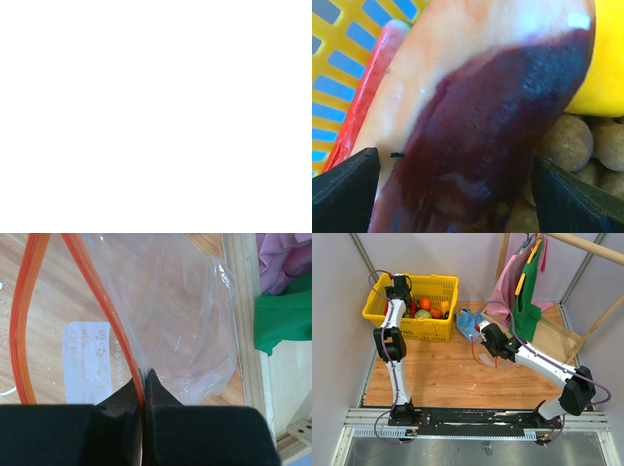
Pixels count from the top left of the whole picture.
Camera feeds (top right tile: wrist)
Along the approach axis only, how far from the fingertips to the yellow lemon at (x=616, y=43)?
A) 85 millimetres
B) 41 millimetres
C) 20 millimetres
B)

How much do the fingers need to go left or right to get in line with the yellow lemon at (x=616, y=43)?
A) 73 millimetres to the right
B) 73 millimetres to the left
A)

